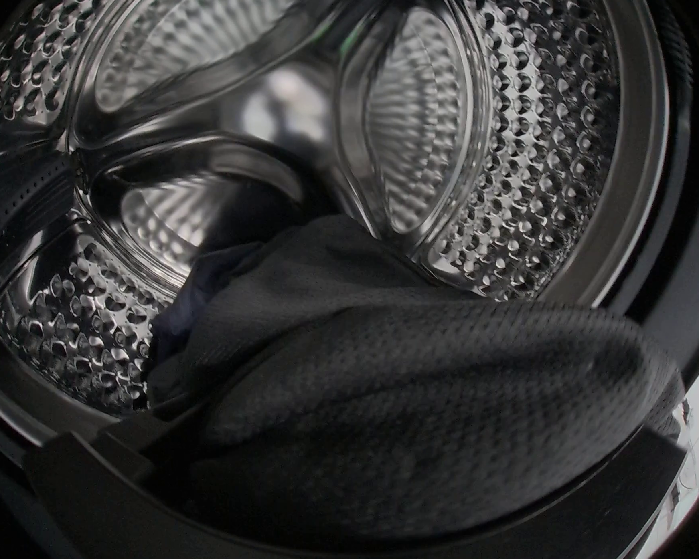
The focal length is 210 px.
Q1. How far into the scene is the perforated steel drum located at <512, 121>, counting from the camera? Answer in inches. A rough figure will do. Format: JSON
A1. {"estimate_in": 7}

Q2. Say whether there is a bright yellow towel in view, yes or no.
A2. No

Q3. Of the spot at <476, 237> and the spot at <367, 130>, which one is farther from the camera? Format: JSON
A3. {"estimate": "spot at <476, 237>"}

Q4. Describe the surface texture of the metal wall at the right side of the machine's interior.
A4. Dimpled, with small holes

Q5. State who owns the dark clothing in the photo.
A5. Can't tell from the photo

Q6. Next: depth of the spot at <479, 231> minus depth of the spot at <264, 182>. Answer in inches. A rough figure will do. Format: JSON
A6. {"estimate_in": 2}

